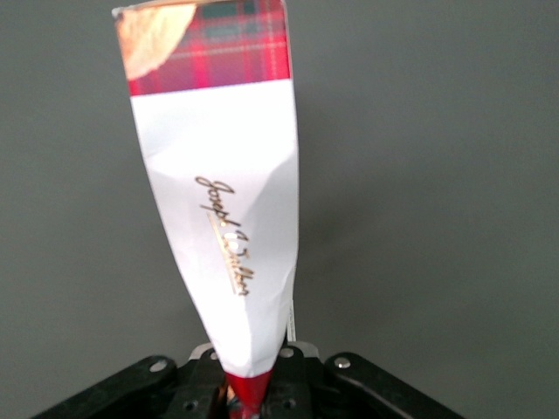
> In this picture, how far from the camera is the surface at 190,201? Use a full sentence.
In camera coordinates, the surface at 190,201 has a depth of 83 millimetres.
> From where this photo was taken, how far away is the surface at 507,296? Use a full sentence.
The surface at 507,296 appears at a camera distance of 239 millimetres.
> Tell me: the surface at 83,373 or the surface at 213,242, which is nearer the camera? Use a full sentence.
Depth-wise, of the surface at 83,373 and the surface at 213,242, the nearer is the surface at 213,242.
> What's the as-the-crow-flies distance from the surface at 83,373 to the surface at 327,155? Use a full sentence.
The surface at 327,155 lies at a distance from the surface at 83,373 of about 215 millimetres.
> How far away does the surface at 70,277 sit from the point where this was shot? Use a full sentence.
In this image, the depth of the surface at 70,277 is roughly 209 millimetres.
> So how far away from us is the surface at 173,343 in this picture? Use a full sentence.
The surface at 173,343 lies at roughly 226 millimetres from the camera.
